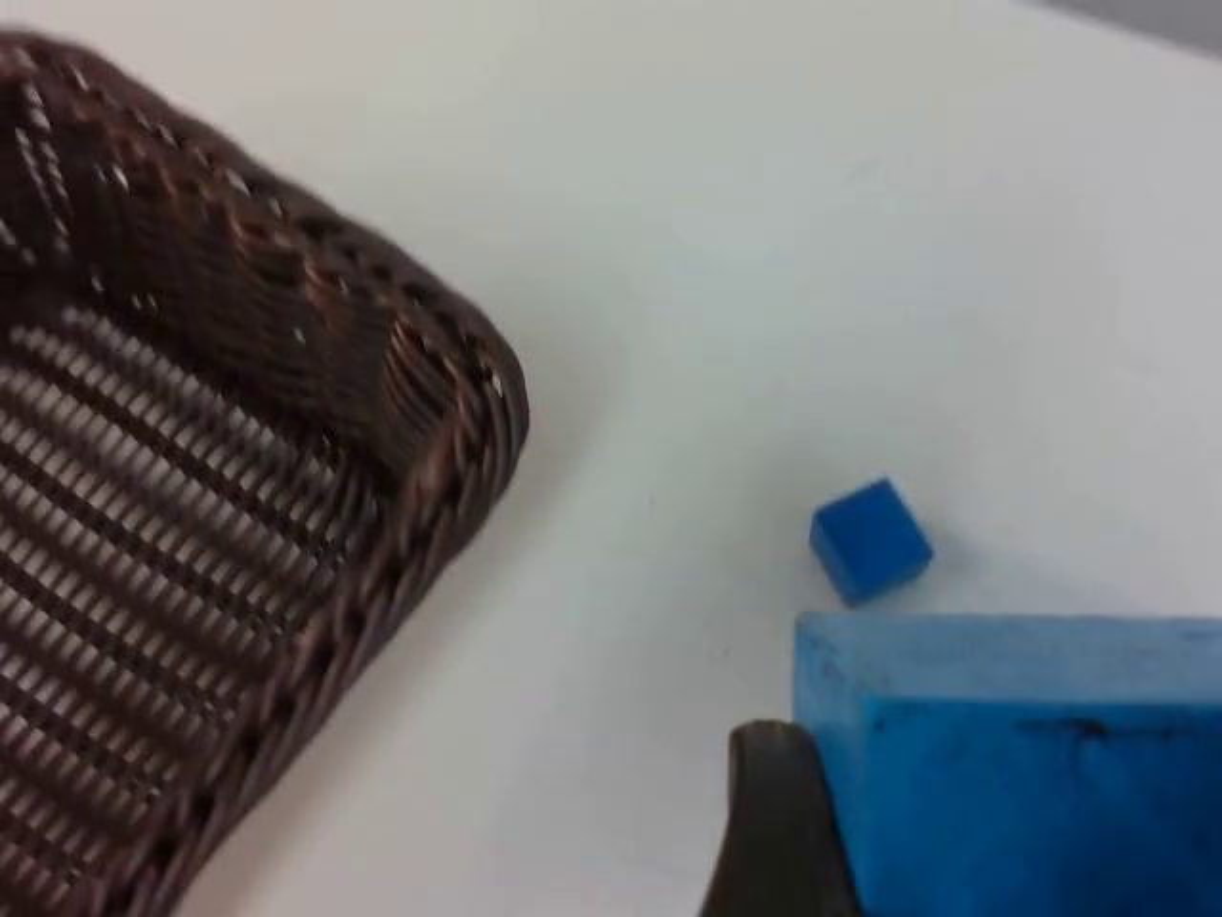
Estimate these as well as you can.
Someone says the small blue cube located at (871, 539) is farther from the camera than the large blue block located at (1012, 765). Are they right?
yes
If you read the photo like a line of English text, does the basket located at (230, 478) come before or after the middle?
before
